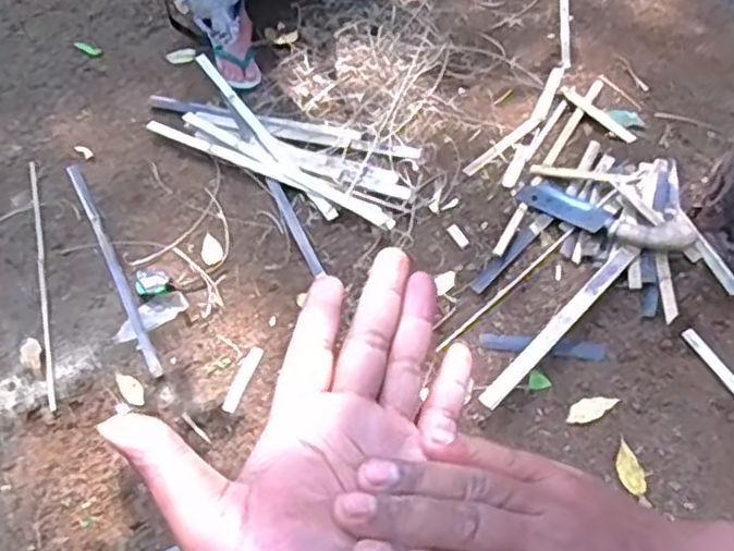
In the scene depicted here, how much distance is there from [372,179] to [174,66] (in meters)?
0.689

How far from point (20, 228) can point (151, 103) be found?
1.526 feet

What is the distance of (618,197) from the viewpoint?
4.970ft

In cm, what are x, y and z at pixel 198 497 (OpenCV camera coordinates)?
(-6.3, 8.3, 27.7)

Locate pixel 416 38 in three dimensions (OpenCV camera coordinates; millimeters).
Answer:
(135, -644, 2006)

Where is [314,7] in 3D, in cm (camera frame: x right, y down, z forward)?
(-14.9, -75.9, 208.6)

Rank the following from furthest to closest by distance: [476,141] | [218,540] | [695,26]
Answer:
[695,26]
[476,141]
[218,540]

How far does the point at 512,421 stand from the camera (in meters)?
1.406

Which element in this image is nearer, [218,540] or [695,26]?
[218,540]

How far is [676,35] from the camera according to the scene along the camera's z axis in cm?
200.3

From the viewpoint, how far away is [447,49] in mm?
1986

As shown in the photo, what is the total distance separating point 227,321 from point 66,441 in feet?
1.283

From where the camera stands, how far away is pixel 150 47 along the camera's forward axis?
81.01 inches

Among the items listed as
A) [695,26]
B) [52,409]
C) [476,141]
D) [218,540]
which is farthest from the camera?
[695,26]

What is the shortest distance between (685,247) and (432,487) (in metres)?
1.275

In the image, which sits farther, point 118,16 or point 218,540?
point 118,16

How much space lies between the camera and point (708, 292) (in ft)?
4.688

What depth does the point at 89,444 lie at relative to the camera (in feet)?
4.783

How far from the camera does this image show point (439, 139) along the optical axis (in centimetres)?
179.0

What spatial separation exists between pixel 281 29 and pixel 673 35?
3.508 feet

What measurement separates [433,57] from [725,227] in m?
0.888

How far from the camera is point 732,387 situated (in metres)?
1.370

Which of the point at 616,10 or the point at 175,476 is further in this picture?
the point at 616,10
